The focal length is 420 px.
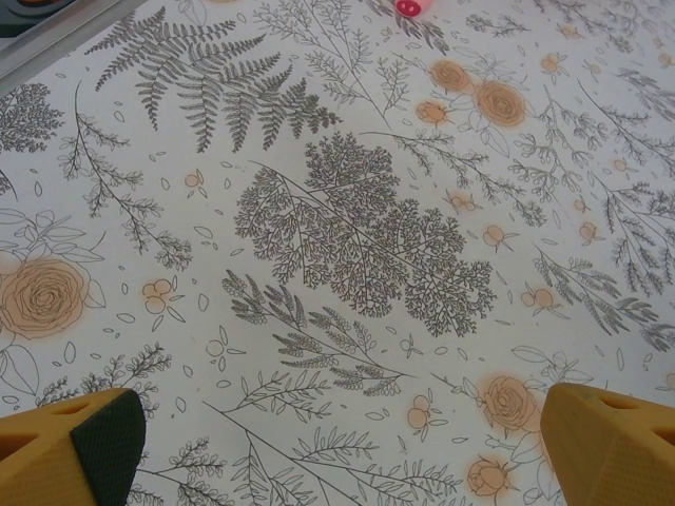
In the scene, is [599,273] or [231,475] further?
[599,273]

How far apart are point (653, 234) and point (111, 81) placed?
36.4 centimetres

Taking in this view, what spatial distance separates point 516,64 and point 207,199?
25.2 cm

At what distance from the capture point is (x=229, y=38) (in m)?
0.273

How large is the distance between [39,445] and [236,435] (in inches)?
5.41

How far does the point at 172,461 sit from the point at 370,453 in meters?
0.092

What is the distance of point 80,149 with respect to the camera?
22.8 centimetres

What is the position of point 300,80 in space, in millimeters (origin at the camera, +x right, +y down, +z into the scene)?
(-22, -113, 271)

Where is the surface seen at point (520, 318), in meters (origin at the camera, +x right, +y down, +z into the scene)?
(0.109, 0.038, 0.240)

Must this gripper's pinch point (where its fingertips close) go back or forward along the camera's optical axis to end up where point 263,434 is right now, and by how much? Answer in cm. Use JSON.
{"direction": "forward", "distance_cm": 10.2}

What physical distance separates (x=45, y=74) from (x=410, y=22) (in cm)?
24.5

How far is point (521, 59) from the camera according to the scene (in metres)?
0.316

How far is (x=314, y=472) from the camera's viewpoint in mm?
194

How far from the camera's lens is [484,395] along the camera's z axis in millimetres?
221

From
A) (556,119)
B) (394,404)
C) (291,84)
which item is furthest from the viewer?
(556,119)

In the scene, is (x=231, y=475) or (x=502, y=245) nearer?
(x=231, y=475)

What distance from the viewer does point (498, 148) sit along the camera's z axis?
0.923 ft

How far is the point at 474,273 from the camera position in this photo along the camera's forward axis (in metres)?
0.245

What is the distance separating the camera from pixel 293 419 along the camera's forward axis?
200mm

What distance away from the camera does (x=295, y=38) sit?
28.3cm

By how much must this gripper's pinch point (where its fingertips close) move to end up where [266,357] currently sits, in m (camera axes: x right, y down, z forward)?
(-0.035, 0.018, 0.114)

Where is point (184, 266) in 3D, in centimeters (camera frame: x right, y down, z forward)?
(-7.8, 0.7, 21.6)

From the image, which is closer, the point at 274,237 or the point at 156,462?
the point at 156,462

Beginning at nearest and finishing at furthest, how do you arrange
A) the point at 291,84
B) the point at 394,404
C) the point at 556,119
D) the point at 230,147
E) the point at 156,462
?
the point at 156,462 → the point at 394,404 → the point at 230,147 → the point at 291,84 → the point at 556,119

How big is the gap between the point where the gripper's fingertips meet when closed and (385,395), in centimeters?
12.7

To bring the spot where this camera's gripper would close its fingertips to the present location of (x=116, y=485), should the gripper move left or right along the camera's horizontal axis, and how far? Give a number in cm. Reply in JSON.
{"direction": "left", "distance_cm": 4.7}

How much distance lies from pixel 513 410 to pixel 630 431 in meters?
0.169
